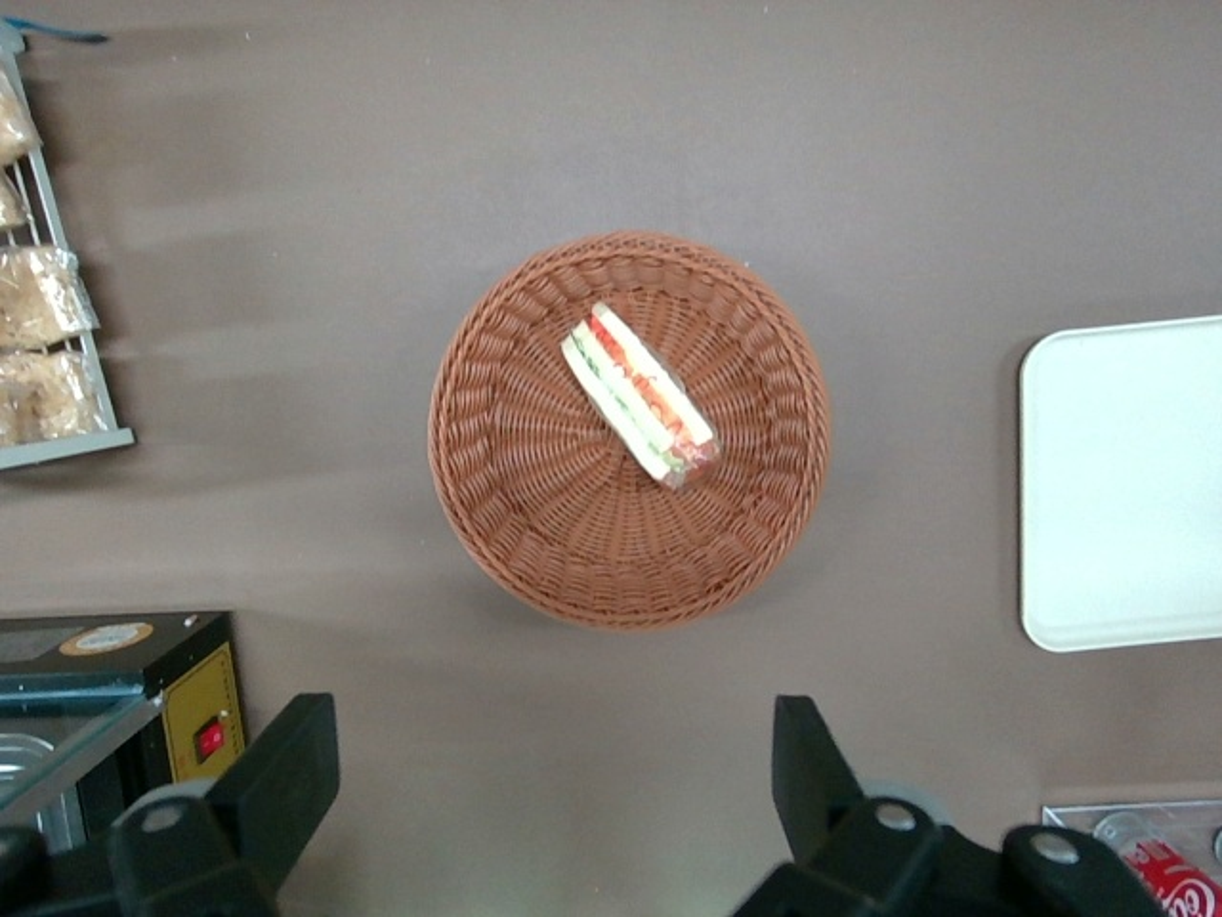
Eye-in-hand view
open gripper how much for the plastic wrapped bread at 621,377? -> 0.052 meters
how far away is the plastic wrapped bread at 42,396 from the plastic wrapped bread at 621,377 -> 0.436 meters
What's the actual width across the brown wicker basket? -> 0.290 meters
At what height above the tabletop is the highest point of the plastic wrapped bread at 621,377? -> 0.133 meters
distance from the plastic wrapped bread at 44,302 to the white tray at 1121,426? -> 0.834 meters
